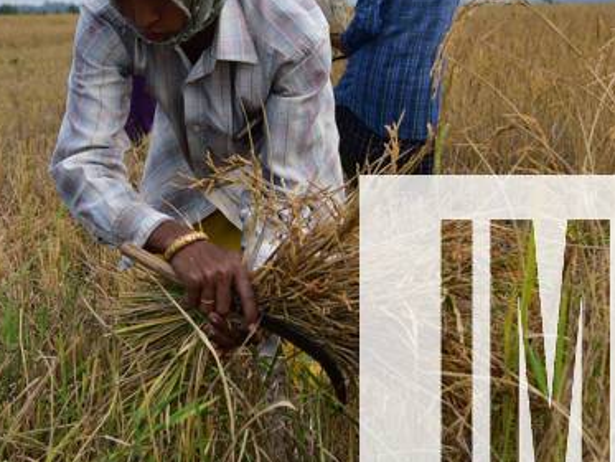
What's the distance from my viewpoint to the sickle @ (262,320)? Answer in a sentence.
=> That's 1.46 metres.
